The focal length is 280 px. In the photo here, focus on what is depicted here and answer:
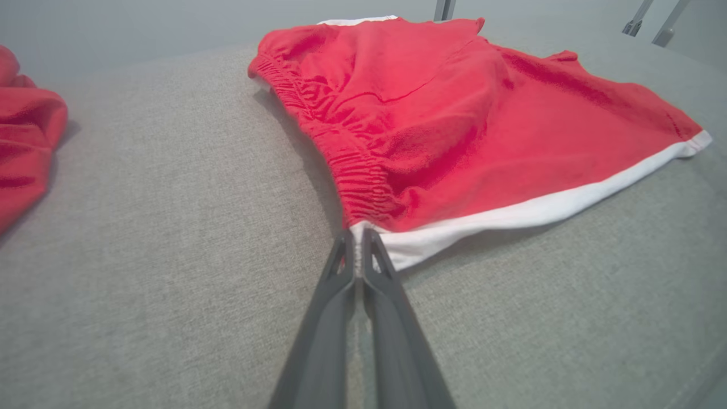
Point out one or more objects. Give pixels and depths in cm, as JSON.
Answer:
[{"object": "shorts", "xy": [454, 130], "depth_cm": 15.6}]

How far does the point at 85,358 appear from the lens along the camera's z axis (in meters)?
0.102

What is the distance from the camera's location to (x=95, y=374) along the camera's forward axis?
0.100 metres

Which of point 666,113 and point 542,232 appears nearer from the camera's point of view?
point 542,232

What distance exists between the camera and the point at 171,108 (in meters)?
0.204

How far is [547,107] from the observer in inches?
8.67

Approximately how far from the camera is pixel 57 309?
0.362 feet

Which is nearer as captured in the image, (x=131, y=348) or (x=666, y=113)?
(x=131, y=348)

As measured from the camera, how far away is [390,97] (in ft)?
0.653

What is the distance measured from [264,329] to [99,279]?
0.079m

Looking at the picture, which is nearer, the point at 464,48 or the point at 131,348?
the point at 131,348

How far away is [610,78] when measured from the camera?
0.282 m

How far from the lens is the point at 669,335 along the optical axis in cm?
12.7

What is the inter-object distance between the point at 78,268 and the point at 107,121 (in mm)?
126

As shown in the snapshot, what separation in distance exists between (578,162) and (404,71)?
0.144 meters

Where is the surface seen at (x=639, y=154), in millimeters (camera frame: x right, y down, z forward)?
(202, -46, 195)

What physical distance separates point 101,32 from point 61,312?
60.9 cm

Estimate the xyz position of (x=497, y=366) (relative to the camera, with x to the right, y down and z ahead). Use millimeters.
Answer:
(55, 61, 113)
